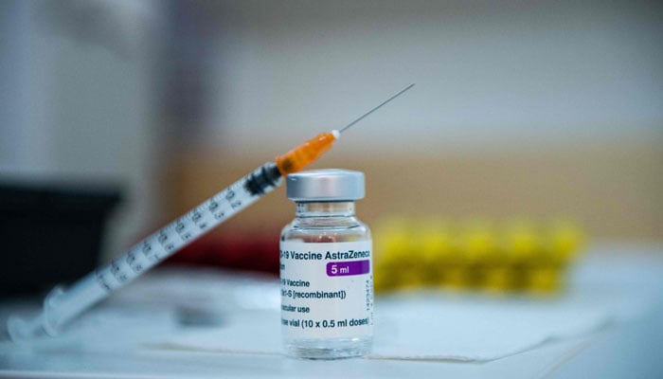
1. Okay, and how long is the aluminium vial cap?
~0.019 metres
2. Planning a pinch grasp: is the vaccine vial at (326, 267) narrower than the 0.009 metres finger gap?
No
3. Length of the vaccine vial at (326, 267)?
~0.046 metres
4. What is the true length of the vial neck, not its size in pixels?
~0.014 metres
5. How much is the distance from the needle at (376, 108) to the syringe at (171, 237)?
~0.066 metres
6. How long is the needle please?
~0.023 metres
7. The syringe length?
~0.129 metres
